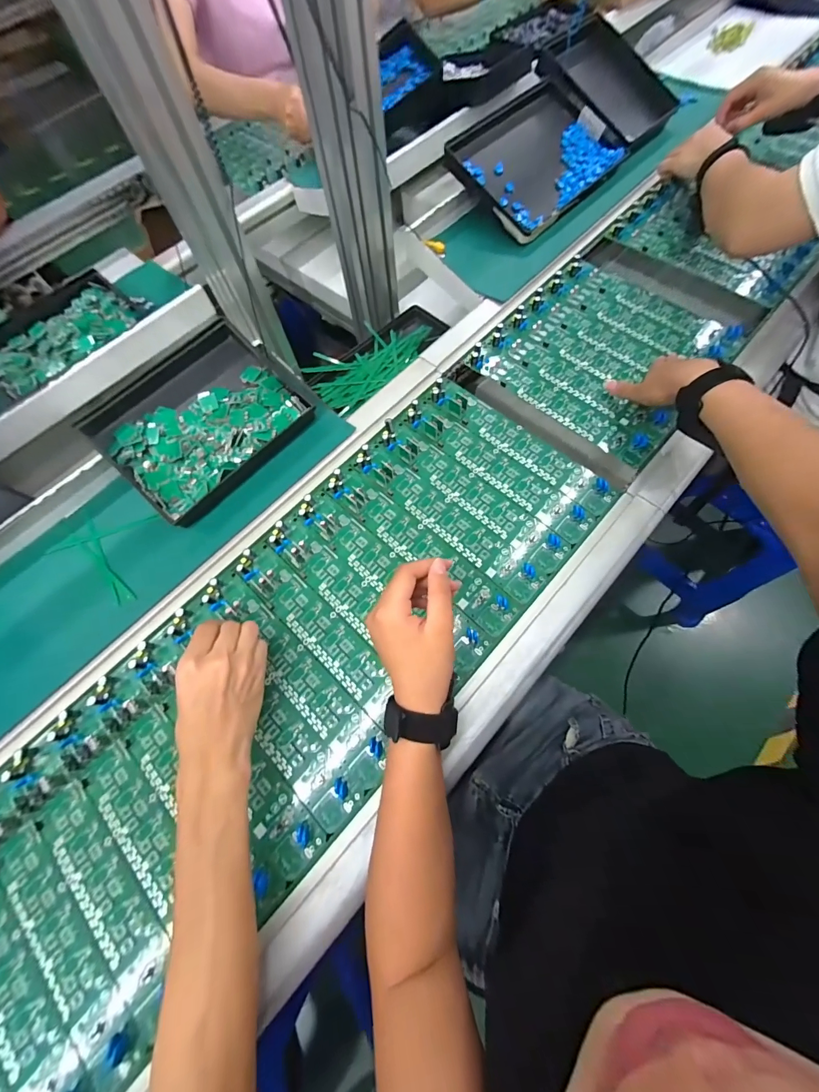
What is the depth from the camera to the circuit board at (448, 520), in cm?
46.0
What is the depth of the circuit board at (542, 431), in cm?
49.3
